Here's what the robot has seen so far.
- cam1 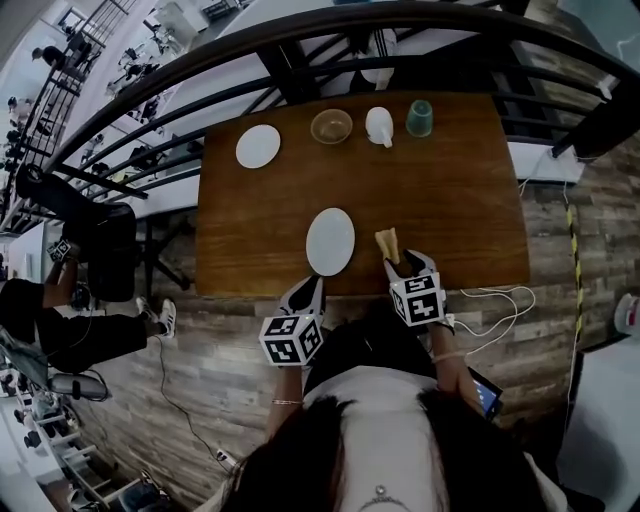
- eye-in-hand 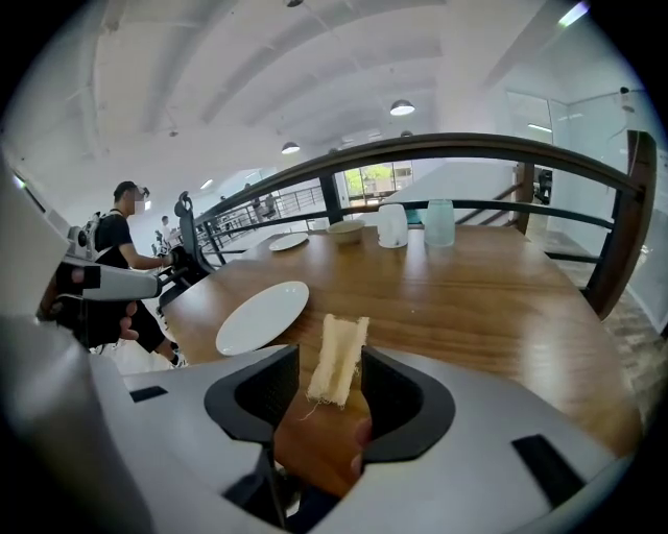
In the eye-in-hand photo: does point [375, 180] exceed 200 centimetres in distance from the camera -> Yep
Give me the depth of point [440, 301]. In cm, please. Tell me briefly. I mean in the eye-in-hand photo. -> It's 19.4 centimetres away.
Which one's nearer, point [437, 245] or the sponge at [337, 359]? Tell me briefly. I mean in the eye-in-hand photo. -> The sponge at [337, 359] is closer to the camera.
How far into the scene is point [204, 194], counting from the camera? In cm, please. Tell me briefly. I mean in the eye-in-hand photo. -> Its depth is about 345.1 centimetres.
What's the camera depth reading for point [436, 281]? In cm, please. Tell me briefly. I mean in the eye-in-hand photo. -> Depth: 23.2 centimetres.
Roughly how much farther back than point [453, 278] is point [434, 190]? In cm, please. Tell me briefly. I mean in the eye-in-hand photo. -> The gap is 120.2 centimetres.
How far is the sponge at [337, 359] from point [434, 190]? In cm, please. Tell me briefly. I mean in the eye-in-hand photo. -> They're about 193.3 centimetres apart.
